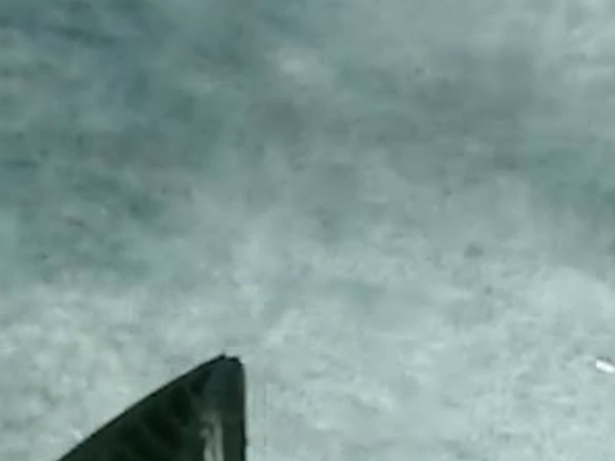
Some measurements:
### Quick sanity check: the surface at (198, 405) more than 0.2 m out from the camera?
Nope.

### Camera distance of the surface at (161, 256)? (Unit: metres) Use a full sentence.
Seen from the camera, the surface at (161, 256) lies at a depth of 0.132 m.

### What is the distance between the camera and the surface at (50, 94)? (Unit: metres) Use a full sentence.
Seen from the camera, the surface at (50, 94) lies at a depth of 0.123 m.

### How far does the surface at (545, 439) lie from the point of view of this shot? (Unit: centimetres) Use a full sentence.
The distance from the camera to the surface at (545, 439) is 14.4 cm.

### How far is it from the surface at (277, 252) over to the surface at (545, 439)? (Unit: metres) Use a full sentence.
In the real scene, the surface at (277, 252) and the surface at (545, 439) are separated by 0.052 m, point to point.

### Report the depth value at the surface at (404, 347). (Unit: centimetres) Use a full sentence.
The surface at (404, 347) lies at roughly 13.8 cm from the camera.

